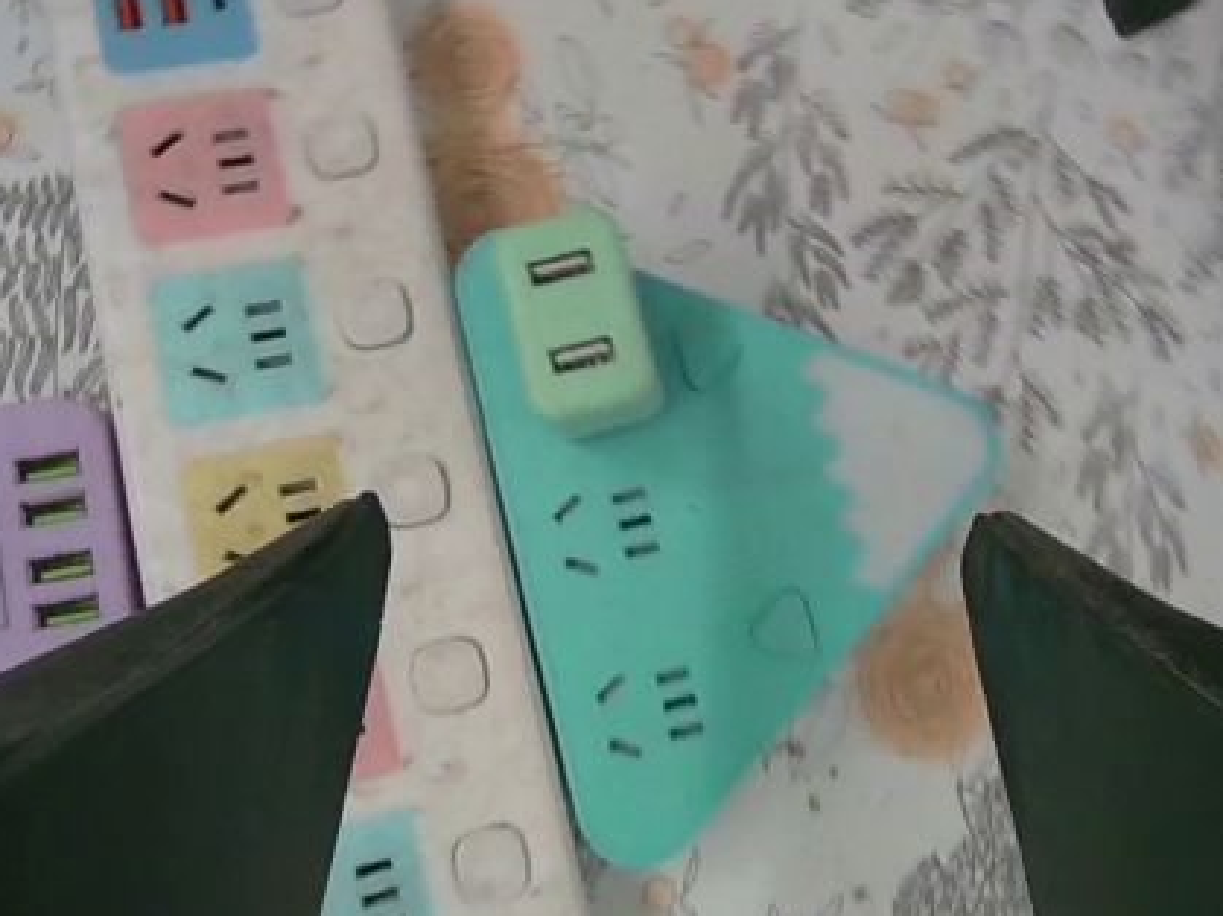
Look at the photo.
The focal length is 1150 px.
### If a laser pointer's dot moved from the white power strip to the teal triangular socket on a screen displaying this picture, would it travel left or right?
Right

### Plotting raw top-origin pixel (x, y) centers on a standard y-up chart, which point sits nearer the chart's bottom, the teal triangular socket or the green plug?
The green plug

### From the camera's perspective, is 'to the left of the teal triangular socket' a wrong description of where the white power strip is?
No

